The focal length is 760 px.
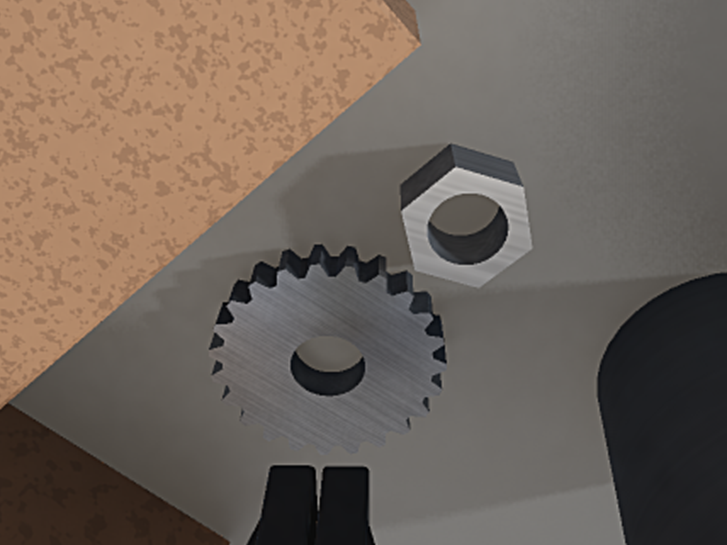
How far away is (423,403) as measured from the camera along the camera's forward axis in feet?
0.47

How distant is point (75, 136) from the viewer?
3.95 inches

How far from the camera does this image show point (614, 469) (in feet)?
0.42

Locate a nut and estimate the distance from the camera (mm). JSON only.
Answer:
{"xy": [481, 245], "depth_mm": 127}

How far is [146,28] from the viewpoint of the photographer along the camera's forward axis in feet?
0.30

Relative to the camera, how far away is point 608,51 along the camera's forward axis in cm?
11.4

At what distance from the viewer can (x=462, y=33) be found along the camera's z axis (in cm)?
11.3

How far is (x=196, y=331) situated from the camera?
0.14m

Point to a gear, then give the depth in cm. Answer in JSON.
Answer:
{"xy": [338, 309], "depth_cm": 13.2}

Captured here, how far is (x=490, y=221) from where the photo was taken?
0.13 m
